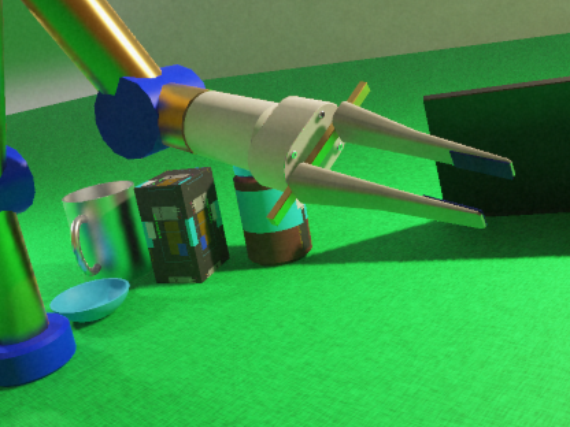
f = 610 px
Operator: depth of point (300, 104)
[A] 3111 millimeters
[B] 404 millimeters
[C] 798 millimeters
[D] 1575 millimeters
Robot: B
Operator: In this picture, how far from the camera is point (32, 315)?
[A] 558 millimeters
[B] 1133 millimeters
[C] 2301 millimeters
[D] 275 millimeters
Robot: A
Operator: Please tell me the depth of the box located at (182, 225) as seen from the camera.
[A] 323 millimeters
[B] 698 millimeters
Robot: B
Operator: What's the depth to point (155, 357)?
[A] 561 millimeters
[B] 330 millimeters
Robot: A
Operator: Range to point (473, 118)?
[A] 2312 millimeters
[B] 4369 millimeters
[C] 648 millimeters
[D] 1224 millimeters
Robot: C
Operator: Estimate the distance that separates point (23, 337) and point (332, 96).
[A] 997 millimeters
[B] 1788 millimeters
[C] 3208 millimeters
Robot: B
